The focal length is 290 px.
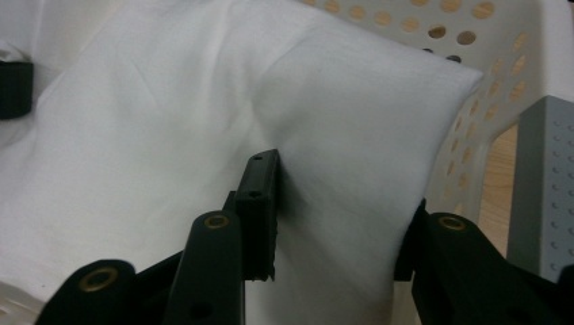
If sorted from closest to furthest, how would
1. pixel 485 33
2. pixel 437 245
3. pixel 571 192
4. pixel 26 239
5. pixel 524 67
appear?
1. pixel 437 245
2. pixel 571 192
3. pixel 524 67
4. pixel 485 33
5. pixel 26 239

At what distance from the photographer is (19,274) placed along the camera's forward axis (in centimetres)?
16.6

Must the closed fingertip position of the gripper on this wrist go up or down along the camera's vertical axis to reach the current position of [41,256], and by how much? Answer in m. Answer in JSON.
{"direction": "down", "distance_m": 0.047}

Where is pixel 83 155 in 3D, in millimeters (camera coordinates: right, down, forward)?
(-136, -6, 196)

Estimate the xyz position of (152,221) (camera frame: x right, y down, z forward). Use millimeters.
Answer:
(-79, 35, 174)

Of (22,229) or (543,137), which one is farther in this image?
(22,229)

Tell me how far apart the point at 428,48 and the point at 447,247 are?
14.2cm

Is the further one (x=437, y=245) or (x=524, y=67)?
(x=524, y=67)

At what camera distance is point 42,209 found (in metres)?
0.185

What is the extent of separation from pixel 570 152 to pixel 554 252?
34 millimetres

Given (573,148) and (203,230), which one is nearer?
(203,230)

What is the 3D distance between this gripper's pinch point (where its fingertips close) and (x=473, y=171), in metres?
0.079

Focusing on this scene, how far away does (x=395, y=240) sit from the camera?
3.19 inches

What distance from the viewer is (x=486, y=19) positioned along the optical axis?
5.64 inches

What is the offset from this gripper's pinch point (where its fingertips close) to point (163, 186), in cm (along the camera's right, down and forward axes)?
(-8.5, 0.6, 6.9)

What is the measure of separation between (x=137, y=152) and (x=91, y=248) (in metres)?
0.063

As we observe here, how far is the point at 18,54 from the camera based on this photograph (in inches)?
8.12

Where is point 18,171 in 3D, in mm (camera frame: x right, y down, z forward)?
(-175, 5, 191)

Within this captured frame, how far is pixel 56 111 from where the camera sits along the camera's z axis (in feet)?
0.661

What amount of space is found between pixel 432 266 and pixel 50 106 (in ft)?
0.814

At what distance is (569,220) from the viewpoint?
0.082 meters

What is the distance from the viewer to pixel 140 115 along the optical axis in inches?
7.54

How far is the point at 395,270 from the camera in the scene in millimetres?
81

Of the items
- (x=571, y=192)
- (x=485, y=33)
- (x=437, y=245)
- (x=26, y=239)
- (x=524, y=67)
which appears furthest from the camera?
(x=26, y=239)

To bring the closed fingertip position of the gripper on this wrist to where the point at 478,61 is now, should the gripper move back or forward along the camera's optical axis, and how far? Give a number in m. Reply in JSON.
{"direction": "forward", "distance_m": 0.047}
